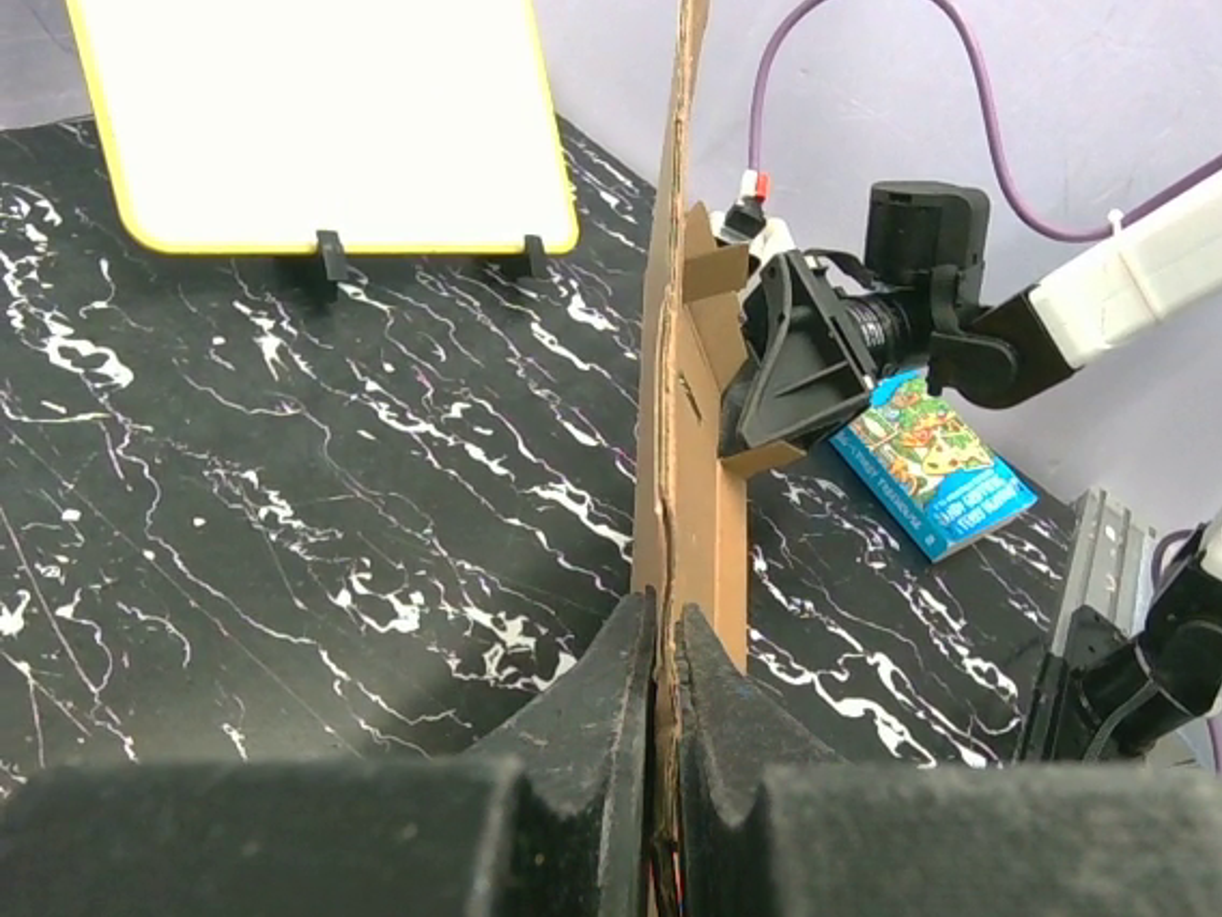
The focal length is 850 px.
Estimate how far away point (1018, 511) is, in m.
0.67
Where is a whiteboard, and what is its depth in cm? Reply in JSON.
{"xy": [270, 119], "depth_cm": 48.9}
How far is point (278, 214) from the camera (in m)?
0.48
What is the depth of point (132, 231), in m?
0.43
